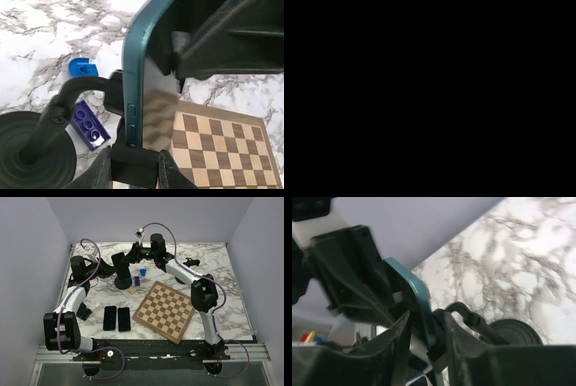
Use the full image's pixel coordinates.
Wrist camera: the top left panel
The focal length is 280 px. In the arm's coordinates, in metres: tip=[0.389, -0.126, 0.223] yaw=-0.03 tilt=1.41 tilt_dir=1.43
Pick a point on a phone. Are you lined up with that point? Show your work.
Phone: pixel (134, 77)
Spot straight below the gripper: (138, 157)
Error right in the image ≈ -0.026 m
Error up in the image ≈ 0.018 m
Image right, in the arm's axes = (cos(yaw), sin(yaw)) = (cos(-0.03), sin(-0.03)) = (1.000, -0.030)
Image up, in the arm's axes = (-sin(yaw), cos(yaw)) = (0.030, 1.000)
Move = error right · image right + error up · image up = -0.026 · (1.000, -0.030) + 0.018 · (0.030, 1.000) = (-0.025, 0.019) m
New position = tip + move = (0.389, -0.126) + (-0.025, 0.019) = (0.364, -0.107) m
Distance to move = √((-0.025)² + 0.019²) = 0.031 m
Lined up (within 0.02 m)? 0.031 ≥ 0.02, so no
